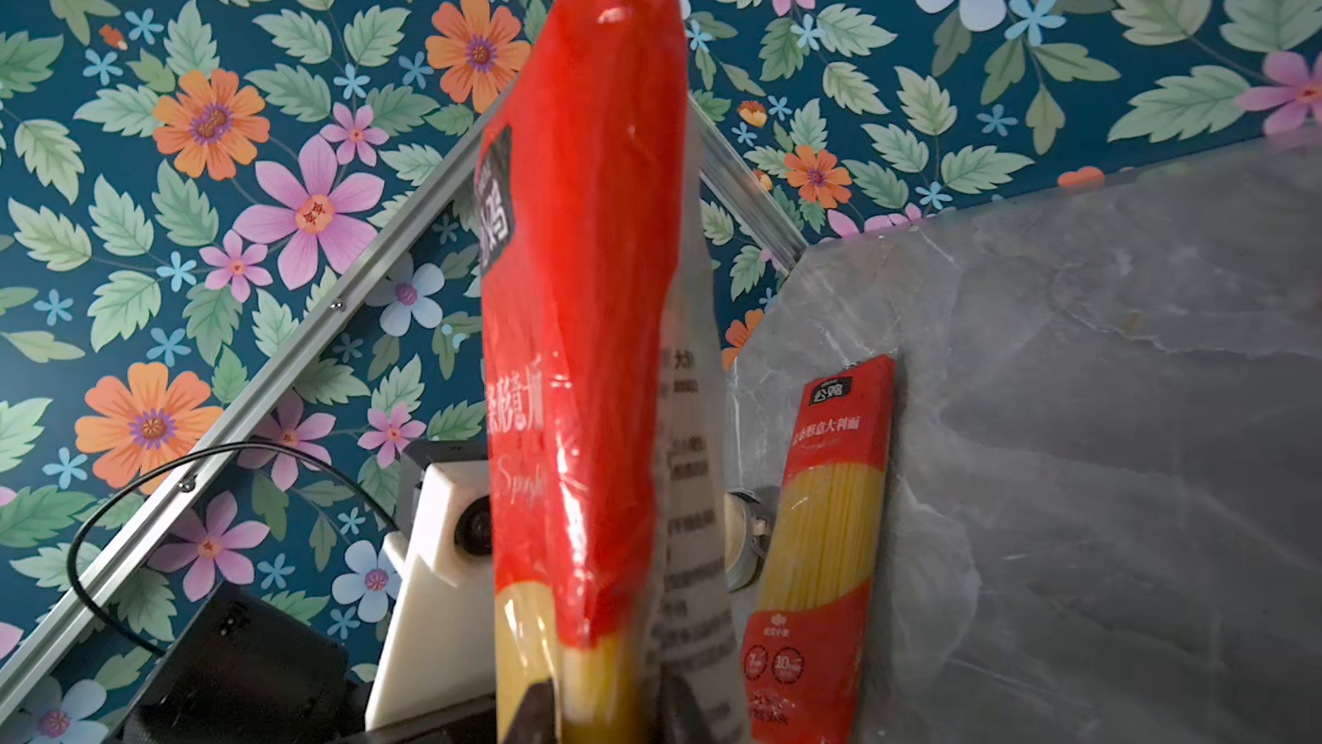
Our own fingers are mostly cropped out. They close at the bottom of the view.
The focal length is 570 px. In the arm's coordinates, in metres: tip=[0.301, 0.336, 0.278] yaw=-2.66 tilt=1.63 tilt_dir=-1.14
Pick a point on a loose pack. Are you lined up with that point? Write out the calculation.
Loose pack: at (818, 559)
Spot straight below the gripper: below the picture
Gap right in the picture ~ -0.013 m
Gap up in the picture ~ 0.241 m
Picture right, in the arm's axes = (cos(yaw), sin(yaw)) = (cos(-2.66), sin(-2.66)) = (-0.886, -0.463)
Picture up, in the arm's axes = (-sin(yaw), cos(yaw)) = (0.463, -0.886)
Move = gap right * picture right + gap up * picture up = -0.013 * (-0.886, -0.463) + 0.241 * (0.463, -0.886) = (0.123, -0.208) m
Target = tip + move = (0.301, 0.336) + (0.123, -0.208) = (0.424, 0.128) m
Length of the move = sqrt(0.123**2 + (-0.208)**2) = 0.242 m
Lined up (within 0.02 m)? 0.242 >= 0.02, so no
